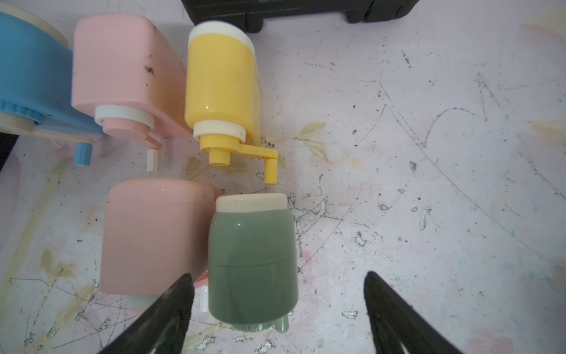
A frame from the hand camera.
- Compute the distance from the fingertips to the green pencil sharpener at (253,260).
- roughly 20 millimeters
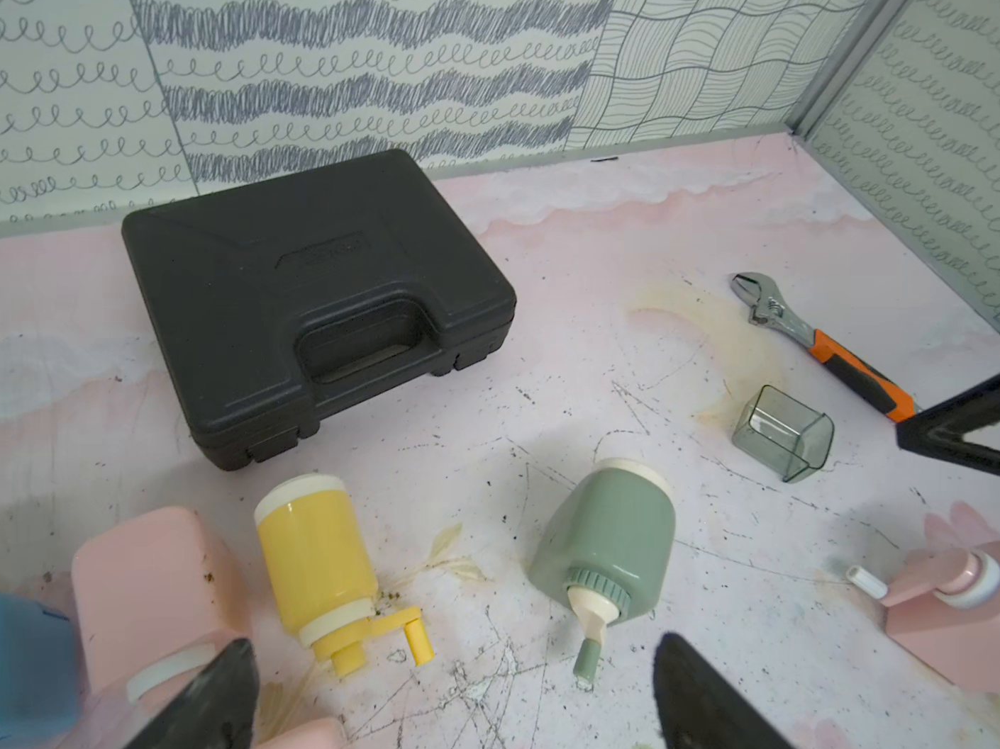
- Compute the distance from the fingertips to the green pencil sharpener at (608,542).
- roughly 166 millimeters
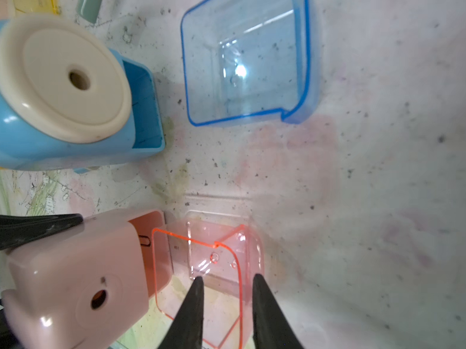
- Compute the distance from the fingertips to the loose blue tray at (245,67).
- roughly 107 millimeters
